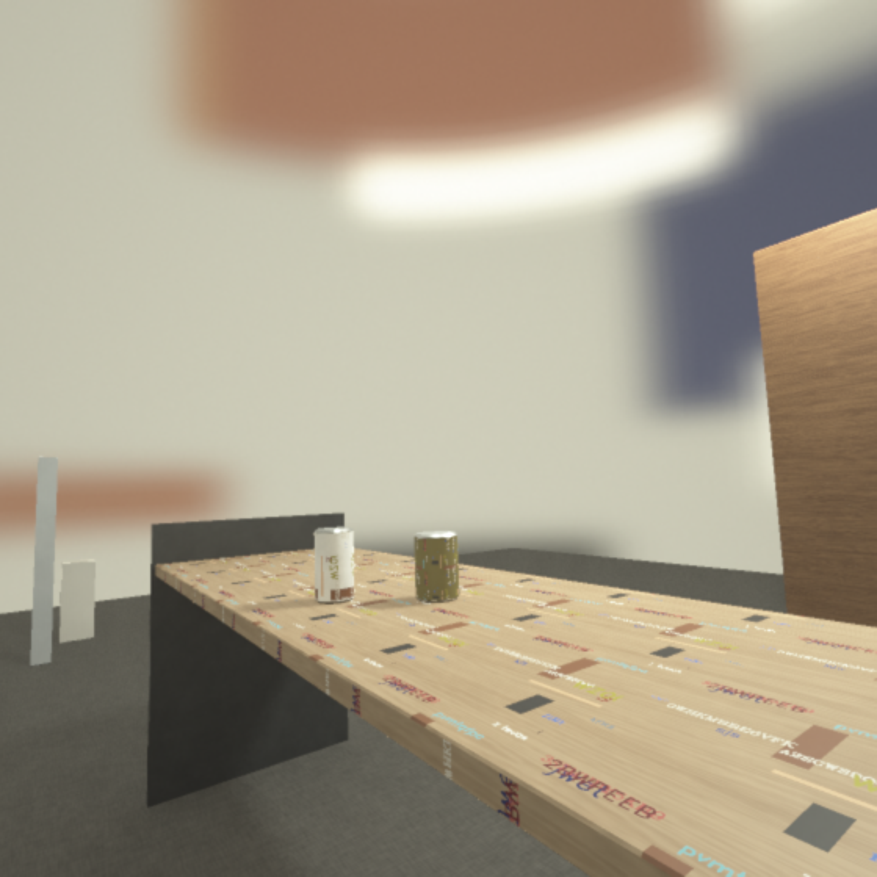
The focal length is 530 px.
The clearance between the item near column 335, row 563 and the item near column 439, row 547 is 10.7 centimeters.
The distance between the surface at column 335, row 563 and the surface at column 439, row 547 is 17.6 centimeters.
